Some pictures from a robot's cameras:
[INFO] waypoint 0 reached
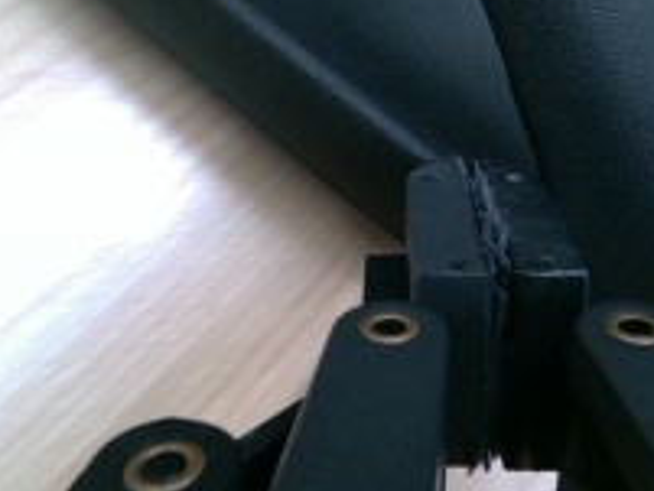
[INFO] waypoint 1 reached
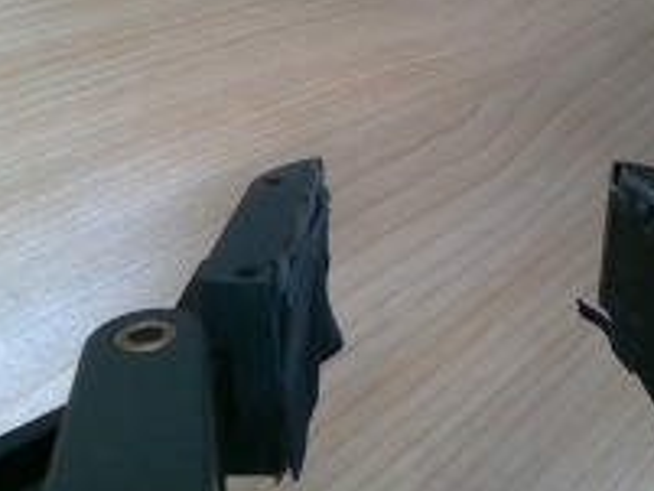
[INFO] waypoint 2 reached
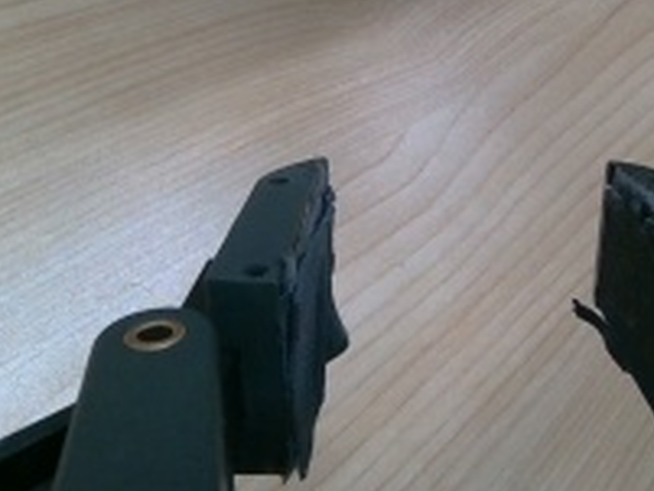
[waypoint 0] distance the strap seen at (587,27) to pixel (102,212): 8 centimeters
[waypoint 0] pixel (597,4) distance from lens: 10 centimeters
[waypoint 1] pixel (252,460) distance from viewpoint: 8 centimeters
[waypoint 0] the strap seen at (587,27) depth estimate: 10 centimeters
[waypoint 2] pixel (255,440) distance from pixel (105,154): 11 centimeters
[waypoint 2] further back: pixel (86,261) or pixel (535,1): Pixel (535,1)
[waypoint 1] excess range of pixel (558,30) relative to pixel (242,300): 17 centimeters
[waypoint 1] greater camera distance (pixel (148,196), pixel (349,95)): Pixel (349,95)
